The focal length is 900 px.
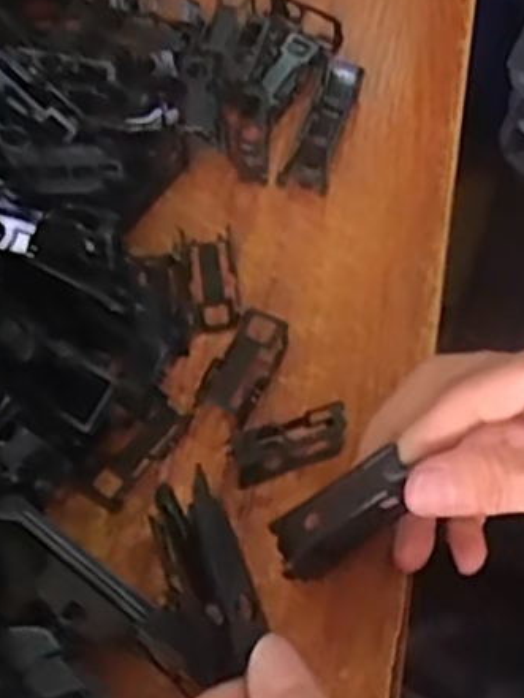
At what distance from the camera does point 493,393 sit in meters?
0.269

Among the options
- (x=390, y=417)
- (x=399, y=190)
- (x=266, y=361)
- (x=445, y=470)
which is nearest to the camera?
(x=445, y=470)

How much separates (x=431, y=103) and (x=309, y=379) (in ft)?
0.451

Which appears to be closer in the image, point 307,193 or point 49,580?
point 49,580

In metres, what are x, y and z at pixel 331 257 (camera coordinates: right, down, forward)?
(0.027, -0.036, 0.343)

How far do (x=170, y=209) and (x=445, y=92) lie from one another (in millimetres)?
129

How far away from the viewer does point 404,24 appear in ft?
1.286

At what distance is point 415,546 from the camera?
27.7 centimetres

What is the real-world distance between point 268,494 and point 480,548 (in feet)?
0.230

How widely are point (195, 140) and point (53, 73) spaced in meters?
0.060

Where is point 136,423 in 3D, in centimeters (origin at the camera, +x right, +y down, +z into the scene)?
(-4.3, 2.5, 31.3)

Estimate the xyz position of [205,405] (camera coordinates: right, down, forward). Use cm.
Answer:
(-1.9, 1.9, 30.8)

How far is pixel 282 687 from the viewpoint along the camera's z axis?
0.721ft

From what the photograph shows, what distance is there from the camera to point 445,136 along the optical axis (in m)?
0.364

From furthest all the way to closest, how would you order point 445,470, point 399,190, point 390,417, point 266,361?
1. point 399,190
2. point 266,361
3. point 390,417
4. point 445,470

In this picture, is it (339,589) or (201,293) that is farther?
(201,293)

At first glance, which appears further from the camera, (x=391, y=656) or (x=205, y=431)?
(x=205, y=431)

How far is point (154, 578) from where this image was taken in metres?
0.288

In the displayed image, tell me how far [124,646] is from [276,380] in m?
0.100

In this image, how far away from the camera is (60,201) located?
304mm

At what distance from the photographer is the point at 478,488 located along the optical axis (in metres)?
0.258

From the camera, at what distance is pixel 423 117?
0.369 metres
